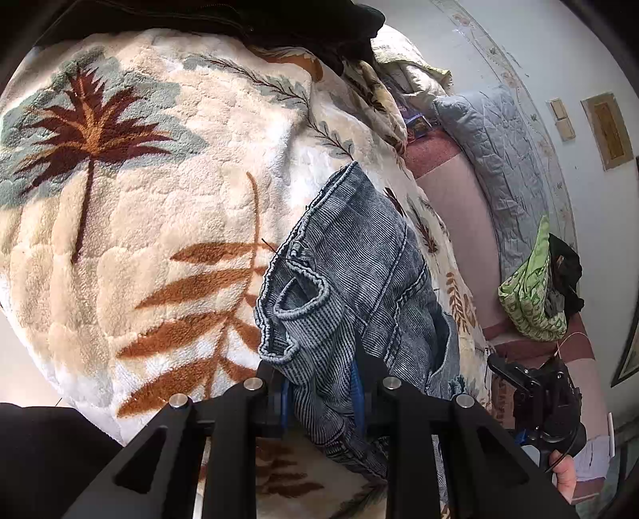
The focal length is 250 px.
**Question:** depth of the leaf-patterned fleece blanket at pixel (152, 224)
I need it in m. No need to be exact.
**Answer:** 0.09 metres

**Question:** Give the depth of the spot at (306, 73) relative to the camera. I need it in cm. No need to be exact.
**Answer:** 22 centimetres

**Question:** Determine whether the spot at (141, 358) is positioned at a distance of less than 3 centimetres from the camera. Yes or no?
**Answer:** No

